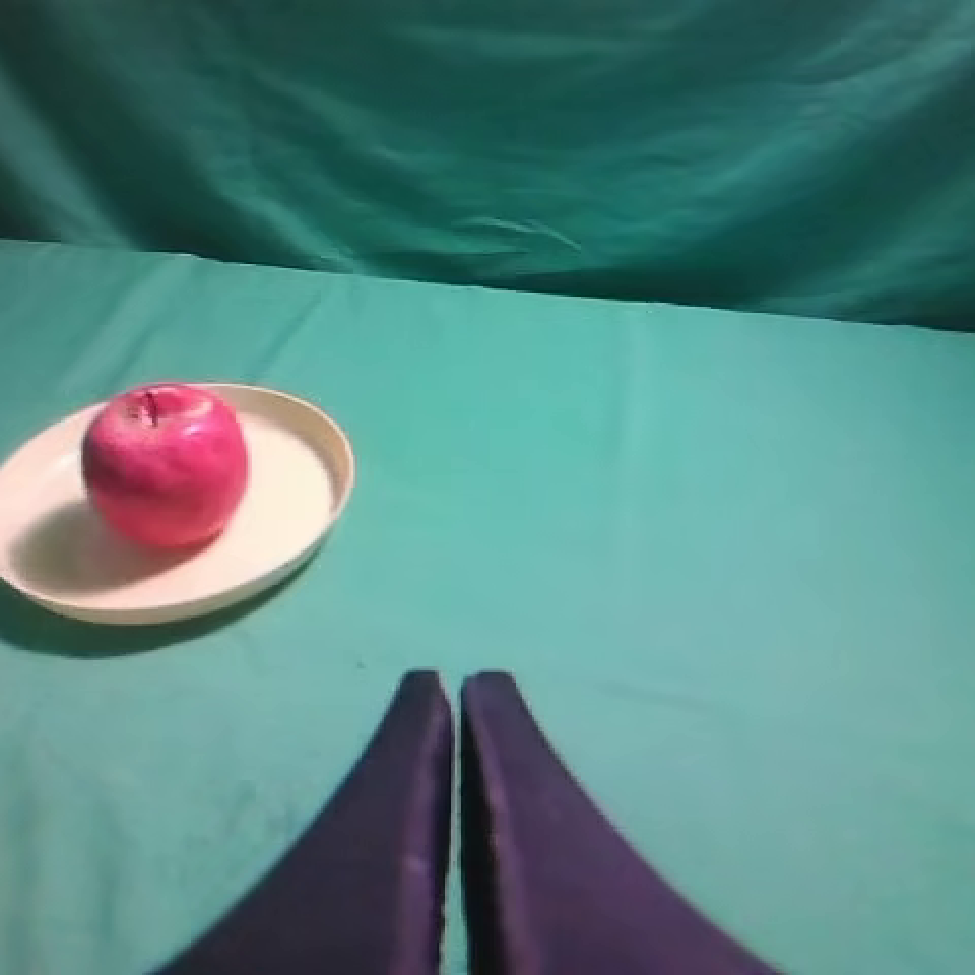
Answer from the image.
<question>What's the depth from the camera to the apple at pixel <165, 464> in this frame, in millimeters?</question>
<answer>I'd say 458 millimeters.</answer>
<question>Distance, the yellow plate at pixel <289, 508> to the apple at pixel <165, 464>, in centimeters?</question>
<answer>~8.3 centimeters</answer>
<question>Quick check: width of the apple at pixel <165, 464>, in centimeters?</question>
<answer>About 7.7 centimeters across.</answer>
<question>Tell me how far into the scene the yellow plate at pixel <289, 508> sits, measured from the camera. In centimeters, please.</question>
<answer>Its depth is about 52.3 centimeters.</answer>
